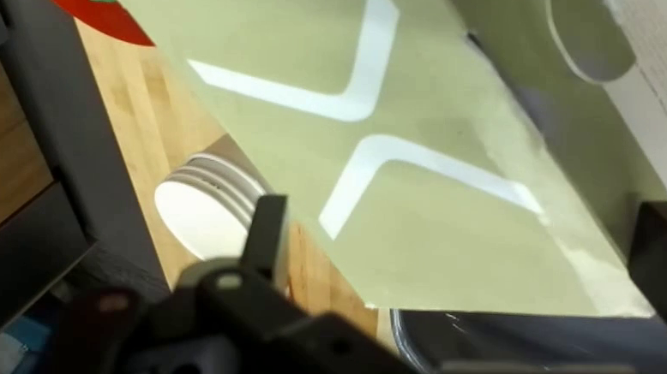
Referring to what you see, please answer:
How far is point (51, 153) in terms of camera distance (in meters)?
3.261

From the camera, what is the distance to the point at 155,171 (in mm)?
640

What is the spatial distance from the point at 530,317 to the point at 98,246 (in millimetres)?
3675

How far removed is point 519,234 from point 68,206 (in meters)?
3.615

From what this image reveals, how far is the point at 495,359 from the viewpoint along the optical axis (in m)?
0.476

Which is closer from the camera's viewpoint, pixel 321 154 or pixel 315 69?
pixel 315 69

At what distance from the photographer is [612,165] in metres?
0.158

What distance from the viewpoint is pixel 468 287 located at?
194 millimetres

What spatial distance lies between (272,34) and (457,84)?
0.177 feet

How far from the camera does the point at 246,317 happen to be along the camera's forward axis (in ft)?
0.341

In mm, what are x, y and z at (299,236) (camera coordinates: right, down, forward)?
(-31, 45, 578)

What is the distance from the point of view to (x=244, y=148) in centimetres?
21.3

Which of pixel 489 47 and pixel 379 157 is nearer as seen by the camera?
pixel 489 47

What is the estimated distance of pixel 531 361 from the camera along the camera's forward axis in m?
0.477

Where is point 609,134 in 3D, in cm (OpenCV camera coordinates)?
(7.1, -1.4, 16.0)

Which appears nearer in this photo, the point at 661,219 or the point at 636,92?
the point at 661,219

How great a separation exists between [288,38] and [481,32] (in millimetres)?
54
